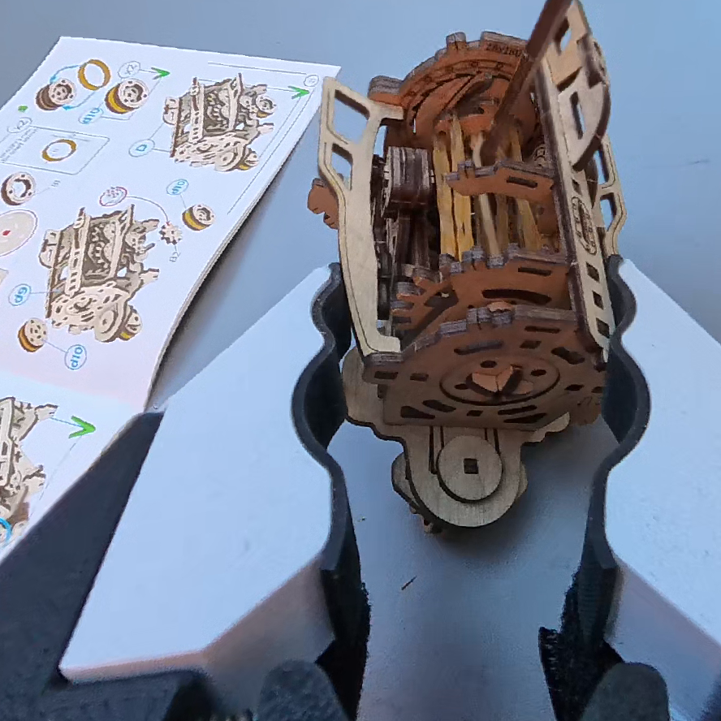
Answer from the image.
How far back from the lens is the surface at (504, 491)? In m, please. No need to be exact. about 0.14 meters
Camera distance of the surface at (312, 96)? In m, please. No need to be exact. about 0.26 meters
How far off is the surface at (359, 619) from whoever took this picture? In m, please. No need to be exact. about 0.17 meters
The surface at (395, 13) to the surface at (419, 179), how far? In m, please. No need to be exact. about 0.16 meters
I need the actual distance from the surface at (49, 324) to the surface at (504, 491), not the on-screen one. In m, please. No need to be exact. about 0.17 meters
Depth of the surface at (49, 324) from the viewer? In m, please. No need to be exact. about 0.24 meters
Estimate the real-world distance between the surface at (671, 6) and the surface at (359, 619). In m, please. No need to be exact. about 0.24 meters
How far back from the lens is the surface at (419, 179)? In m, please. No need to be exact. about 0.15 meters
